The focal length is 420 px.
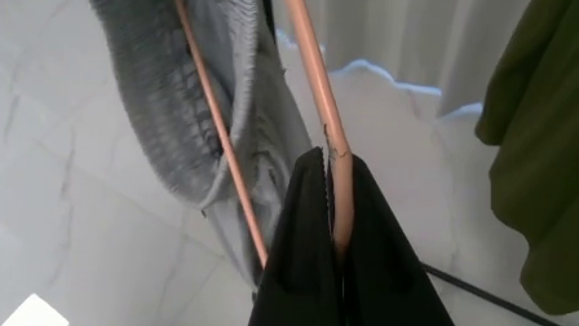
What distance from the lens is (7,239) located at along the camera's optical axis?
1228 mm

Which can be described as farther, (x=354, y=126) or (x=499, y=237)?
(x=354, y=126)

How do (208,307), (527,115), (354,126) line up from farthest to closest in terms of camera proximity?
(354,126)
(208,307)
(527,115)

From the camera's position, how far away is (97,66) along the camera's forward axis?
1.640 meters

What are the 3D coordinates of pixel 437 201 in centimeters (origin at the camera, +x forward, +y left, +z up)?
(117.7, -41.6, -10.7)

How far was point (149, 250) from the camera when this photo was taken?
3.870ft

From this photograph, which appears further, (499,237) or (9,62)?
(9,62)

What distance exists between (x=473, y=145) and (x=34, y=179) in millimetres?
1397

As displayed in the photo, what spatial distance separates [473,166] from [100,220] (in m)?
1.123

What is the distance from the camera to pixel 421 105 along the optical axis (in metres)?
1.379

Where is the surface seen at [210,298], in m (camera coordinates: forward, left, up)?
(1.089, 0.210, -0.353)

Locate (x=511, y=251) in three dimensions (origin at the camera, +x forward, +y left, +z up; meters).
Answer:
(1.075, -0.576, -0.230)

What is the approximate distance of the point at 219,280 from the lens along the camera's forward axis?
1.114 meters

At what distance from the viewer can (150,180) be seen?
1313 millimetres

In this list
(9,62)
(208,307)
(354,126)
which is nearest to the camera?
(208,307)

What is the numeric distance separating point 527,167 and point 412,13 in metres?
0.740

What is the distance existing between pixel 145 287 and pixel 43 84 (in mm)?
977

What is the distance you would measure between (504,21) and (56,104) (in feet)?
4.893

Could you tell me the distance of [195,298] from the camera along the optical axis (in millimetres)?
1092

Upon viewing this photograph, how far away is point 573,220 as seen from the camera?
0.522 m

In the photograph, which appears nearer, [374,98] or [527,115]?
[527,115]

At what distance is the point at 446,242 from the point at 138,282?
0.835m

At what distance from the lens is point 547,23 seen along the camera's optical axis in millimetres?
497
